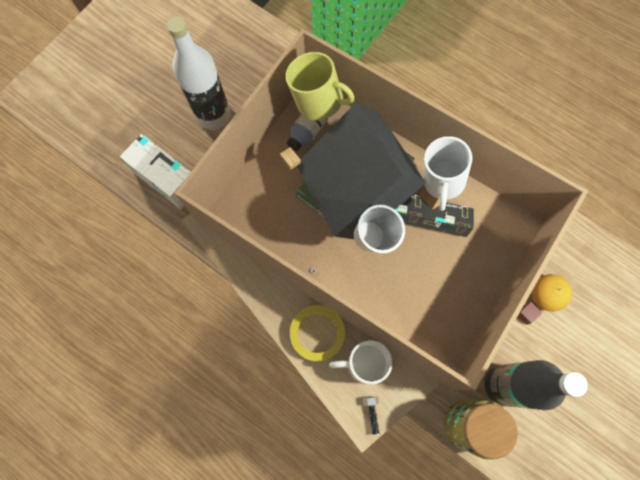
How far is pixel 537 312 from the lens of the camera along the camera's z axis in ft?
3.347

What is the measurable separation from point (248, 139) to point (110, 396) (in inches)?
50.12

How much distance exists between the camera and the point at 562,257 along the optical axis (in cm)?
107.9

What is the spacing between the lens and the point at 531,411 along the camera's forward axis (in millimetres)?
1002

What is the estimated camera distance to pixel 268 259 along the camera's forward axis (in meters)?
0.960

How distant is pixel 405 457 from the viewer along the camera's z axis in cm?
184.6

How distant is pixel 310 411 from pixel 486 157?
120.5 centimetres

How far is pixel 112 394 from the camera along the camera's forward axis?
1.911 metres

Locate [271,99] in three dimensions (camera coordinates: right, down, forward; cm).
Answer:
(-9.7, -28.0, 107.0)

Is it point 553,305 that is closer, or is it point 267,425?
point 553,305

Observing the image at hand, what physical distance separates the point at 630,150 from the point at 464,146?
5.201 feet

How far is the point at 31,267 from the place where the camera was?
2.037 metres

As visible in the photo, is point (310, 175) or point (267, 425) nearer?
point (310, 175)

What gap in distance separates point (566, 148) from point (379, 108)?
135.4 cm

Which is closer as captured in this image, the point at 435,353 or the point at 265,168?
the point at 435,353

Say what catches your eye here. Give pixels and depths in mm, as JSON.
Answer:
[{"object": "jar", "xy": [481, 428], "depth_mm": 851}]

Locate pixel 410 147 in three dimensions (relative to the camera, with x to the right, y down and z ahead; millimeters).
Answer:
(192, -196, 1141)

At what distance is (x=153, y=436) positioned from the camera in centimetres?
187.3
